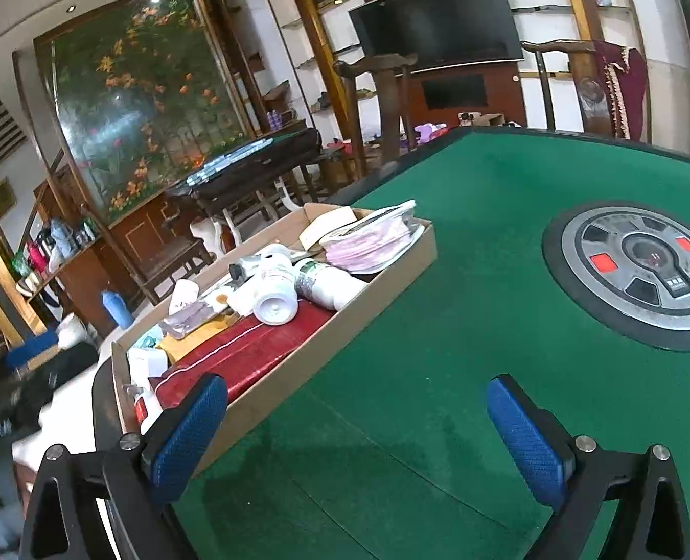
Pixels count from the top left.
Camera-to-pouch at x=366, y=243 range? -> 228 millimeters.
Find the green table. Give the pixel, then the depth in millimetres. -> x=463, y=340, 201 millimeters
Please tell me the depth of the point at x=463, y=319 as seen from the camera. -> 216 millimeters.
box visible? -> Yes.
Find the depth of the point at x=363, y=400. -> 188 millimeters.
